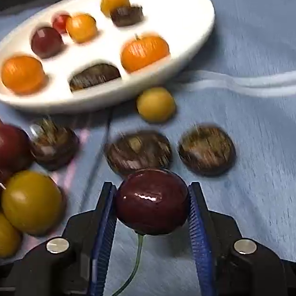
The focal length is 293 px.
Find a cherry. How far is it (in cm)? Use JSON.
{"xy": [152, 207], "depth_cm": 10.4}
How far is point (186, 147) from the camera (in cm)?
18.3
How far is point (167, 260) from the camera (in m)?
0.144
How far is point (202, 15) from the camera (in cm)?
28.3
